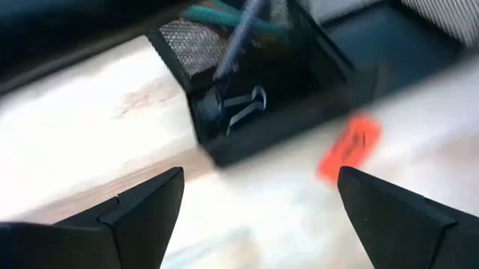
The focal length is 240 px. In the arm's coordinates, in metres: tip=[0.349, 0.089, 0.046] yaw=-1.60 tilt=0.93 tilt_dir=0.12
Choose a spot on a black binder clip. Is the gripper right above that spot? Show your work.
Black binder clip: at (241, 104)
Going straight down, the gripper lands at: (274, 213)
Offset right in the picture ≈ -0.019 m
Offset up in the picture ≈ 0.081 m
Picture right, in the arm's axes = (cos(yaw), sin(yaw)) = (cos(-1.60), sin(-1.60)) = (-0.029, -1.000)
Picture up, in the arm's axes = (-sin(yaw), cos(yaw)) = (1.000, -0.029)
Move = offset right * picture right + offset up * picture up = -0.019 * (-0.029, -1.000) + 0.081 * (1.000, -0.029) = (0.082, 0.017) m
Target = tip + move = (0.349, 0.089) + (0.082, 0.017) = (0.431, 0.106) m
Distance to move = sqrt(0.082^2 + 0.017^2) = 0.084 m
Lined up (within 0.02 m)? 0.084 >= 0.02, so no
